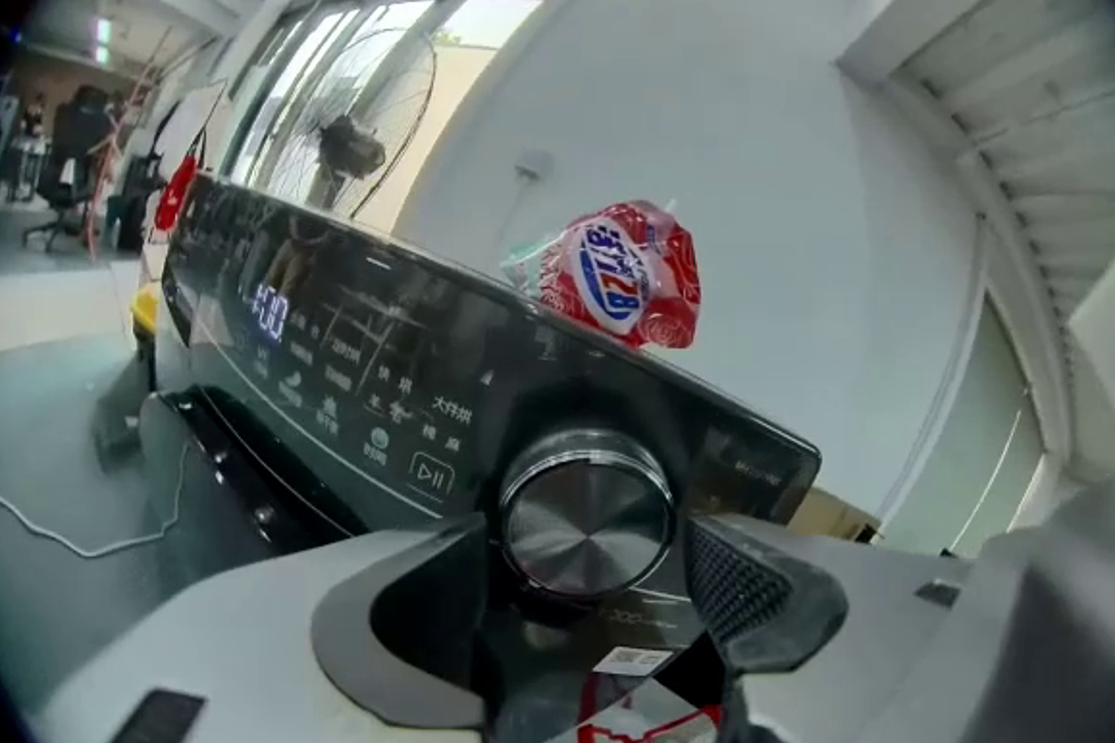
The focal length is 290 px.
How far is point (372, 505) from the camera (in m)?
0.109
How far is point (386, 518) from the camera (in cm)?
11.3
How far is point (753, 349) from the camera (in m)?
0.847
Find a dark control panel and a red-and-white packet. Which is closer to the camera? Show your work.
Dark control panel: pixel (334, 351), depth ≈ 9.4 cm
Red-and-white packet: pixel (622, 274), depth ≈ 34.4 cm
Compare the depths: 9.4 < 34.4
Closer to the camera: dark control panel
